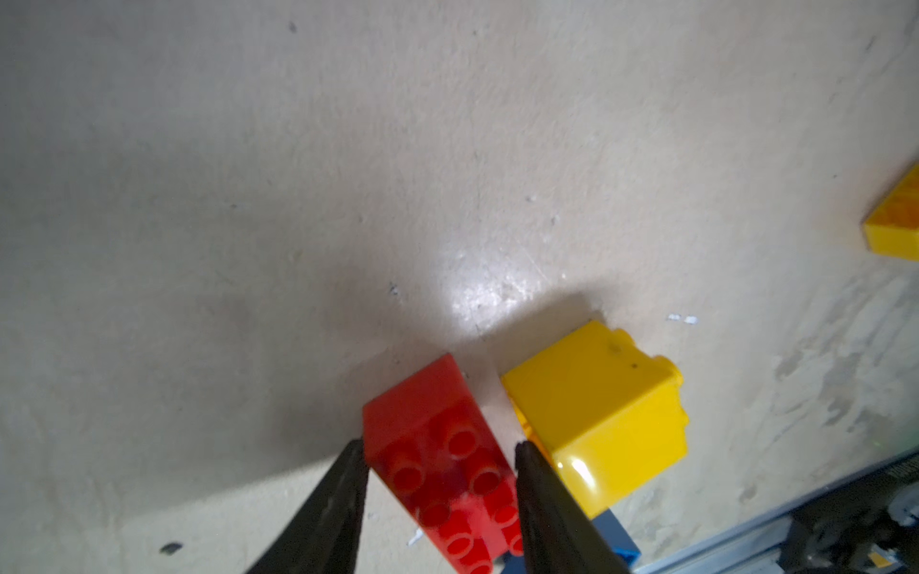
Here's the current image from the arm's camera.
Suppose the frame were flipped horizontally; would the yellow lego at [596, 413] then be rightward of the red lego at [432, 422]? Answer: No
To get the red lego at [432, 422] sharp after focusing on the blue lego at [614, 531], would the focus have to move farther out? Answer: No
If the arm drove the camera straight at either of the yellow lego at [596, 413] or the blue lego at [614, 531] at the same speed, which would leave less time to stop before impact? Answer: The yellow lego
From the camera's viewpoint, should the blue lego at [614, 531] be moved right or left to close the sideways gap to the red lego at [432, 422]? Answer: Left
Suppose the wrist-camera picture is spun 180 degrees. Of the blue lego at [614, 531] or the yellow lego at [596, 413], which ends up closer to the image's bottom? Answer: The yellow lego
